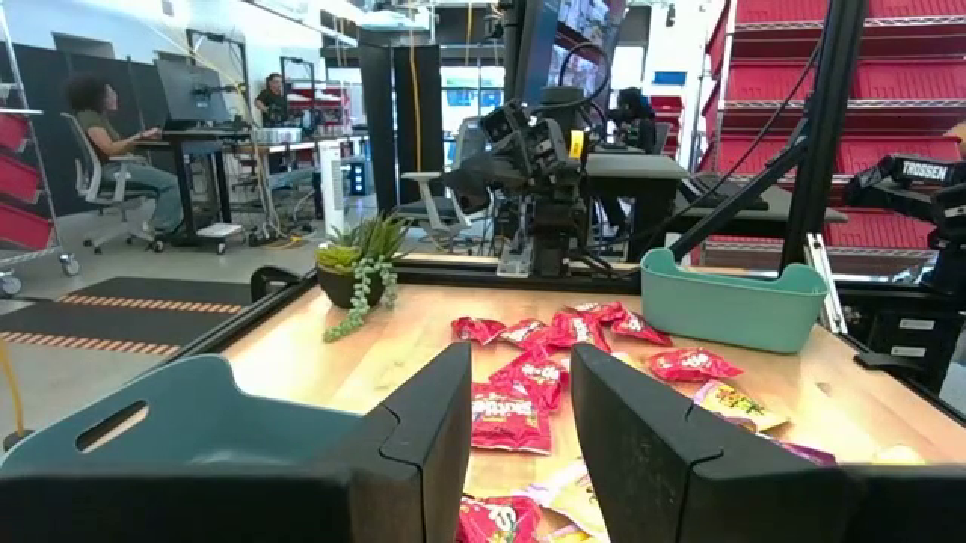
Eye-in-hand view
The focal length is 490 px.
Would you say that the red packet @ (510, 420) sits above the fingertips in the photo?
no
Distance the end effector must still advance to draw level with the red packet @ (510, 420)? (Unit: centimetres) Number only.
23.5
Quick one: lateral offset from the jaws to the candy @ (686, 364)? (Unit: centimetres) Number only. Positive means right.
19.2
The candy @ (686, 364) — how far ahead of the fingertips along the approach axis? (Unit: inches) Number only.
13.5
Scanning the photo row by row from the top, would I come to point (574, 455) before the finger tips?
no
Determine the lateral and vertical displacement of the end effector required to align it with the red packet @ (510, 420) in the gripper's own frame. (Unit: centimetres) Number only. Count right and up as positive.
[0.8, -18.8]
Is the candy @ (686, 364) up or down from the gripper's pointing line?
down
